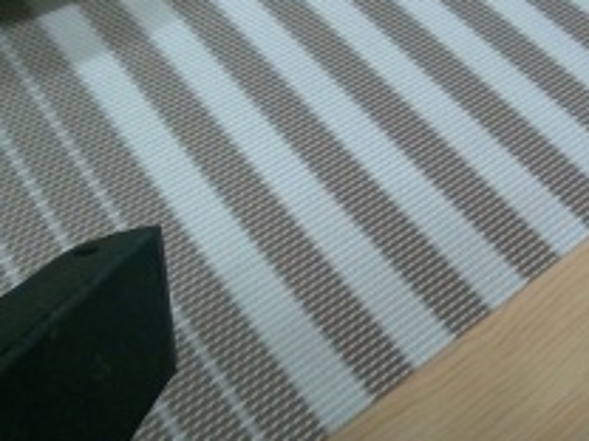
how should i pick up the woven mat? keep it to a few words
pinch an edge and lift gently
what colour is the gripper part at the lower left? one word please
black
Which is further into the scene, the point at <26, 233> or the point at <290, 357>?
point at <26, 233>
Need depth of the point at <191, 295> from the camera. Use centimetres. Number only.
14.9
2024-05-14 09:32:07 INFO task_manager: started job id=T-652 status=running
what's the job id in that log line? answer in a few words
T-652
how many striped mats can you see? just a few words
just one
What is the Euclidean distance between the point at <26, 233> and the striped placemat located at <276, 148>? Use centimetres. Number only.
6.4
